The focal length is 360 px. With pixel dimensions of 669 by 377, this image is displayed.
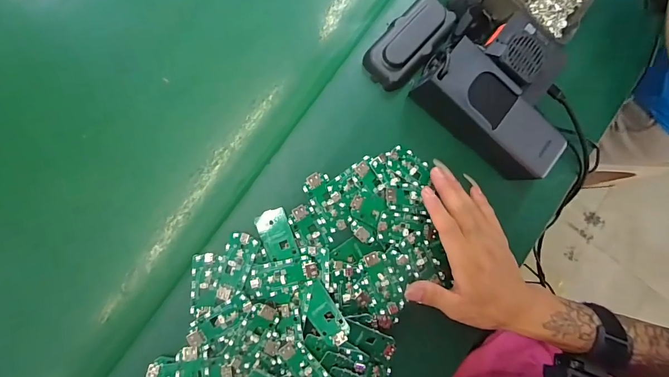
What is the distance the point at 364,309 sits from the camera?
35.9cm

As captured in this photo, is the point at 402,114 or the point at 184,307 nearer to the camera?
the point at 184,307

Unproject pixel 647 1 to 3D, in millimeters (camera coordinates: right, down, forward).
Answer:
(355, -212, 404)

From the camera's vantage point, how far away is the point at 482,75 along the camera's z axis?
34.0cm

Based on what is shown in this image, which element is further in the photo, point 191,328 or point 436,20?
point 436,20

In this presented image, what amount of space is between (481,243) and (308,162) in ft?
0.635

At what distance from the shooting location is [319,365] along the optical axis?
34.7cm

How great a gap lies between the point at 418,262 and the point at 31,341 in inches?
24.62

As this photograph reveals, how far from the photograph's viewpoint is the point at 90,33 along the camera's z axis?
1.728 feet

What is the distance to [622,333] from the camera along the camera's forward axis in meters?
0.345

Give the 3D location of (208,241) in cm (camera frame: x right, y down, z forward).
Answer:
(-12.7, 5.3, 35.7)

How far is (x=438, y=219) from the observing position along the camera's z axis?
35.4cm

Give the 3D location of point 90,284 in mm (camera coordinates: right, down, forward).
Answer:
(-433, 170, 630)

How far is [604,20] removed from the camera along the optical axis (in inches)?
16.43

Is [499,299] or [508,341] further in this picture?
[508,341]

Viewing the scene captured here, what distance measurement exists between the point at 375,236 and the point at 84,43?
50.9 centimetres

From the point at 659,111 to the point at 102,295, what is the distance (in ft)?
3.084

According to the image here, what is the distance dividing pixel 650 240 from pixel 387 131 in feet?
4.452

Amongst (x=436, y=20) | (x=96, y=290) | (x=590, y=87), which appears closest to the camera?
(x=436, y=20)

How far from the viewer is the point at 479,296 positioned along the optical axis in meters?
0.343

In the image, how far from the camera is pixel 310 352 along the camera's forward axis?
13.64 inches

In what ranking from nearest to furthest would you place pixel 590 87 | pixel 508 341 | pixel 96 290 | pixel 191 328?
1. pixel 191 328
2. pixel 590 87
3. pixel 508 341
4. pixel 96 290

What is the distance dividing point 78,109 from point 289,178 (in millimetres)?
380
